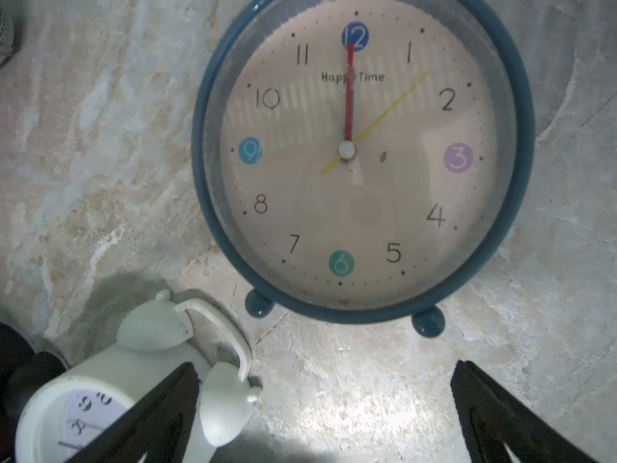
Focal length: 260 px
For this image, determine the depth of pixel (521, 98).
3.8 in
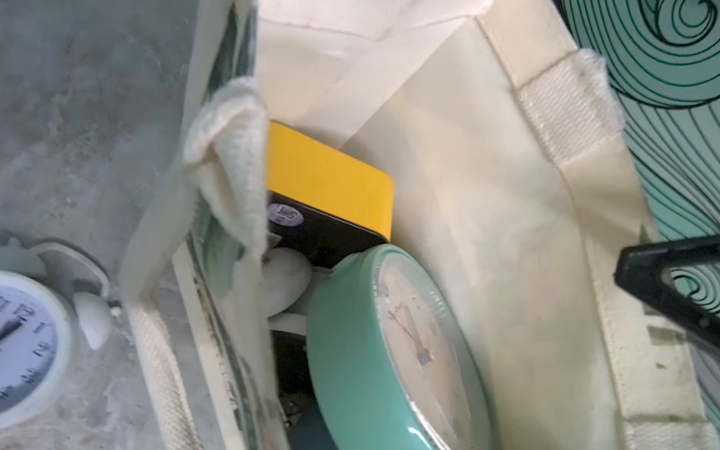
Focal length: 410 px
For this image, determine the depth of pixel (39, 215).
11.6 in
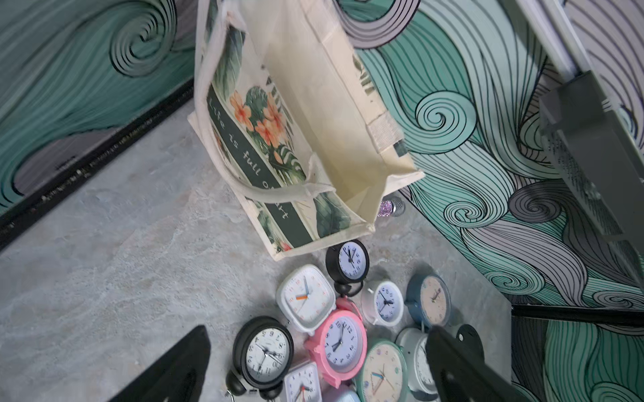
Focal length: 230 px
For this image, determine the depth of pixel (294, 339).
15.8 in
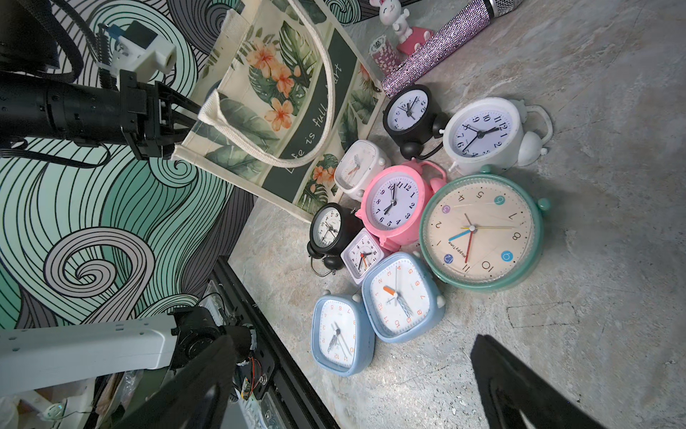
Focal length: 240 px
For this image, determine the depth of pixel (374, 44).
17.9 in
